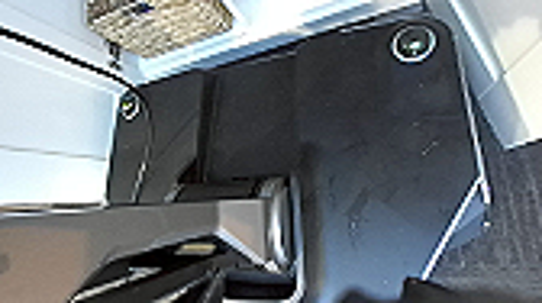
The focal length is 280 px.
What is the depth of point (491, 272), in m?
0.566
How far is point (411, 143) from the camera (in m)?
0.381
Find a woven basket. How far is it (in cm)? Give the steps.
Position in the image: (156, 20)
Edge pixels: (91, 29), (230, 29)
Apparent size = 230 - 91 = 139 px
Physical size ≈ 34.4 cm
Distance = focal length * physical size / apparent size = 280 * 34.4 / 139 = 69.3 cm
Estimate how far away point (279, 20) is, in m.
0.725
